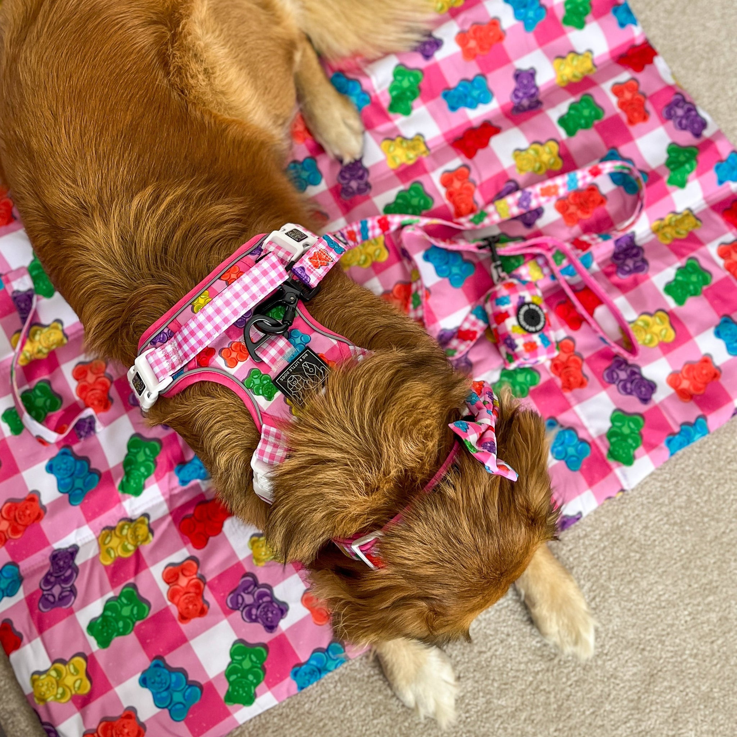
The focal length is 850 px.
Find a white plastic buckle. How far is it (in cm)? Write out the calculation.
Position in the image: (146, 381)
Edges: (141, 354), (151, 407)
Span in pixels = √((151 − 141)² + (407 − 354)²) = 54 px
Physical span ≈ 5.1 cm
Distance from the camera = focal length × physical span ÷ span in pixels = 850 × 5.1 ÷ 54 = 80.3 cm
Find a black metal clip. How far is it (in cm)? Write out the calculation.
Position in the image: (274, 324)
Edges: (246, 348), (303, 284)
Span in pixels = √((303 − 246)² + (348 − 284)²) = 86 px
Physical span ≈ 8.2 cm
Distance from the camera = focal length × physical span ÷ span in pixels = 850 × 8.2 ÷ 86 = 81.0 cm
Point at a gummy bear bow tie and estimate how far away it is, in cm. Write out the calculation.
Position in the image: (483, 430)
Edges: (473, 382), (493, 473)
Span in pixels = √((493 − 473)² + (473 − 382)²) = 93 px
Physical span ≈ 8.1 cm
Distance from the camera = focal length × physical span ÷ span in pixels = 850 × 8.1 ÷ 93 = 74.0 cm
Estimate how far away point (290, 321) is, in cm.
80.0
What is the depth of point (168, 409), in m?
0.844
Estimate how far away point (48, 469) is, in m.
1.094
